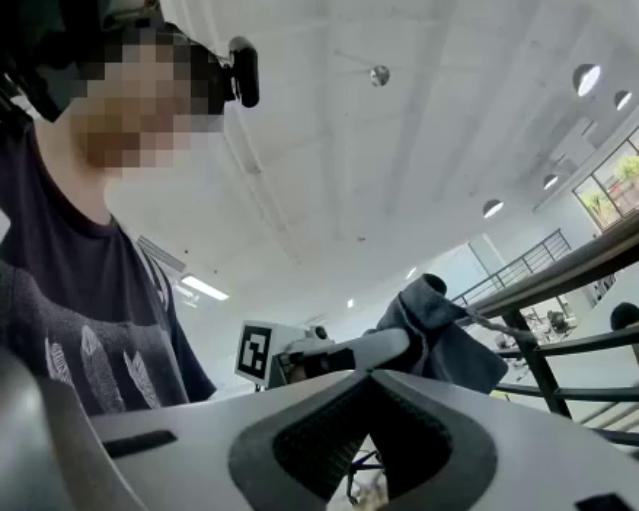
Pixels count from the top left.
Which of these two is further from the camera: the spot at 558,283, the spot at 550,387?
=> the spot at 550,387
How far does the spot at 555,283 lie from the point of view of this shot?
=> about 31.0 centimetres
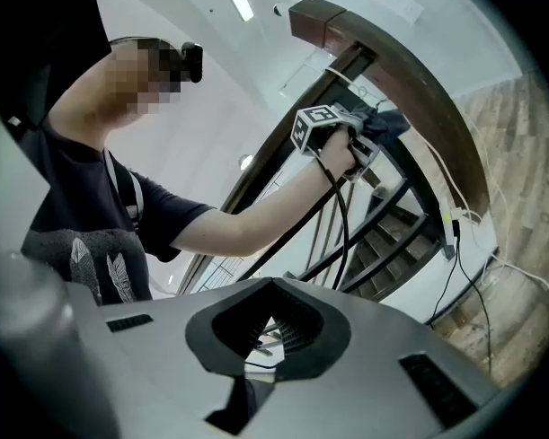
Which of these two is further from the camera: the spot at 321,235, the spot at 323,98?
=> the spot at 321,235
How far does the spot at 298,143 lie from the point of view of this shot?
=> about 24.3 centimetres
